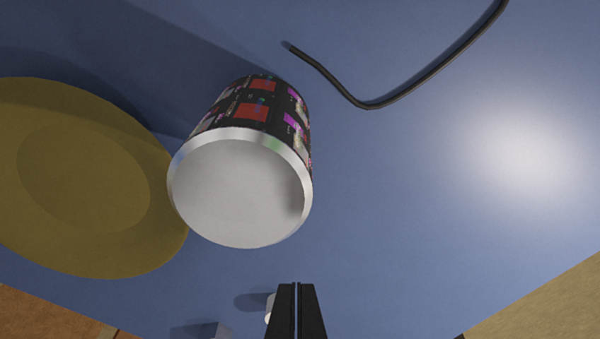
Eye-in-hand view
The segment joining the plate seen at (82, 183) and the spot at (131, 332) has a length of 0.221 metres.
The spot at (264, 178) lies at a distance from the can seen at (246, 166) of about 0.011 metres.
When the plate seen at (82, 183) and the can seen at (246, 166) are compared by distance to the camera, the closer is the can.
